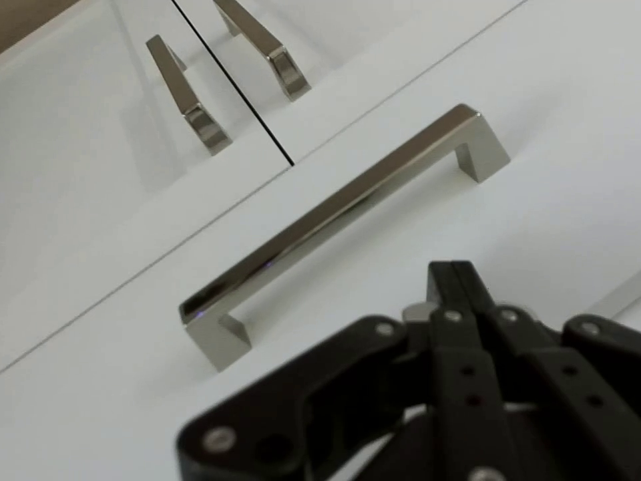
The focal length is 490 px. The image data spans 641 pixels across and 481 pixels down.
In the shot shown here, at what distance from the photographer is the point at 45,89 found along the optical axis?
0.575 metres

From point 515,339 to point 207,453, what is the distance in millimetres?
73

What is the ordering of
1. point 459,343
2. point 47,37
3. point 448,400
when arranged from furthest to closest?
point 47,37 → point 459,343 → point 448,400

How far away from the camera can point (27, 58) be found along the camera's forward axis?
0.672m

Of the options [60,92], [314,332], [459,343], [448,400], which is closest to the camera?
[448,400]

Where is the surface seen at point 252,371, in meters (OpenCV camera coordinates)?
(-0.030, 0.059, 0.223)

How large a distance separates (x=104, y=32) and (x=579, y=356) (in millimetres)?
657

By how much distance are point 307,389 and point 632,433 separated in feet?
0.188

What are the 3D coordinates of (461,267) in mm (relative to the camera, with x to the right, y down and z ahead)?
(46, 9, 159)

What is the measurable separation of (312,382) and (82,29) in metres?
0.690

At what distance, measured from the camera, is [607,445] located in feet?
0.236

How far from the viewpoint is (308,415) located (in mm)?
95

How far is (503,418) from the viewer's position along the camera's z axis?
0.266 feet

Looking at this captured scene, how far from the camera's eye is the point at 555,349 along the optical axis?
10.1cm

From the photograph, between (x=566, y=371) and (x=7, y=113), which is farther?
(x=7, y=113)

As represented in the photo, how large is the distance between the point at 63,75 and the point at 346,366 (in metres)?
0.593

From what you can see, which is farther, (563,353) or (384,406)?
(384,406)

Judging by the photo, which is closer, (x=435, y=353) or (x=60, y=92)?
(x=435, y=353)

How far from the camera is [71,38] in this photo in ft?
2.123

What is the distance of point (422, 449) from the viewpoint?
0.275 feet

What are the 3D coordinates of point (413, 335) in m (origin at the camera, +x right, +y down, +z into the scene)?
(0.024, 0.025, 0.126)

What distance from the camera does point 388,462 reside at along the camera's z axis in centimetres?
8.3

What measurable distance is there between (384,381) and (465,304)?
3.3 cm
